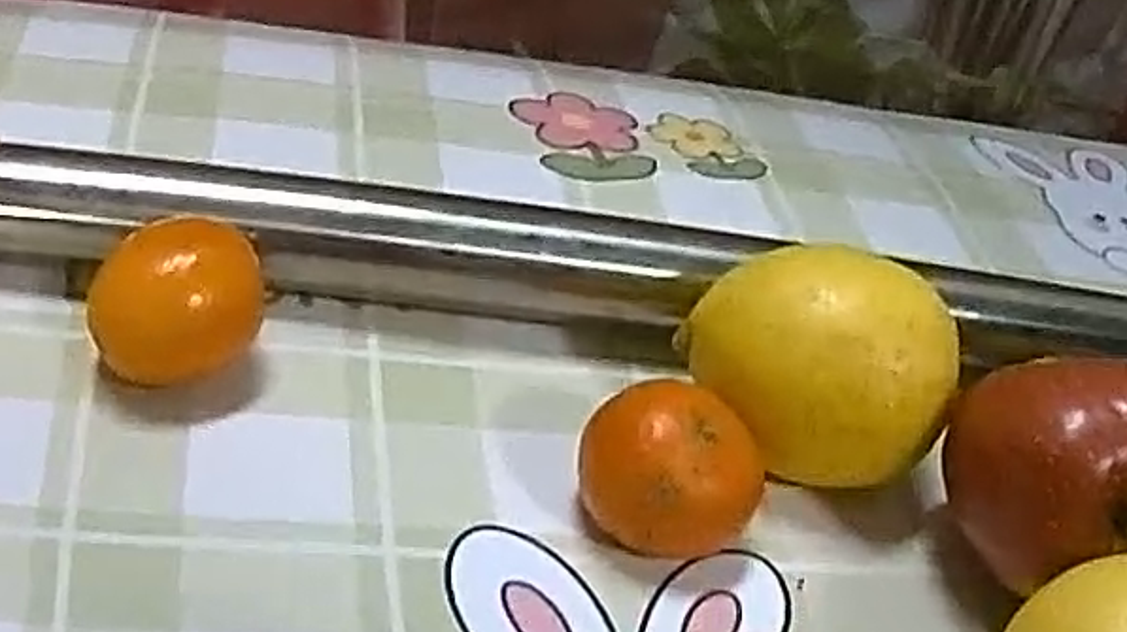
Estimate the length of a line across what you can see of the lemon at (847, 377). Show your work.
Real span ~ 5.7 cm
Edges: (754, 257), (915, 463)
Span in the image = sqrt((915 - 754)**2 + (463 - 257)**2) = 261 px
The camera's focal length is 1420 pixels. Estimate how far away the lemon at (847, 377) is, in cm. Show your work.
Distance = focal length * real span / span in the image = 1420 * 5.7 / 261 = 31.0 cm
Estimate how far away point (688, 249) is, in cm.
34.0
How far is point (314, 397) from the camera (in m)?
0.30
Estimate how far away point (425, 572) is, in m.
0.27
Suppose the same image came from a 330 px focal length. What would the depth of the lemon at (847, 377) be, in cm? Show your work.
Distance = focal length * real span / span in the image = 330 * 5.7 / 261 = 7.2 cm
